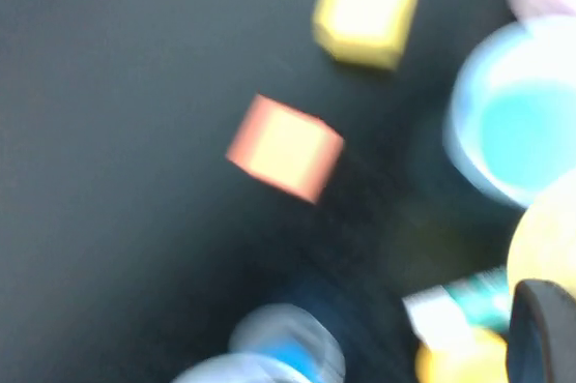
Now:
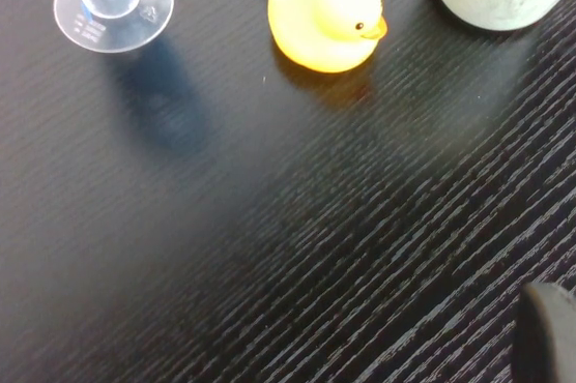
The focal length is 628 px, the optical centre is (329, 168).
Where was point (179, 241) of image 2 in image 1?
out of view
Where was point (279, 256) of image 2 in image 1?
out of view
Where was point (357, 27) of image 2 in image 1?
out of view
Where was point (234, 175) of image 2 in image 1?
out of view
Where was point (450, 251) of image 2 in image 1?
out of view
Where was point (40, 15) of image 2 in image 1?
out of view
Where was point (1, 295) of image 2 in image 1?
out of view
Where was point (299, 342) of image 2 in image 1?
out of view
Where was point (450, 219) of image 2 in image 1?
out of view
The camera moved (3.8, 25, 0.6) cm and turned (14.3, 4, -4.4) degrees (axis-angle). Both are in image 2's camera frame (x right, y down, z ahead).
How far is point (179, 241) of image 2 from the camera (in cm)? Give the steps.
In image 1: out of view, so can't triangulate
Estimated depth ≈ 24.2 cm
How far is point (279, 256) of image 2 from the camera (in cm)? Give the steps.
In image 1: out of view, so can't triangulate
Estimated depth ≈ 24.2 cm
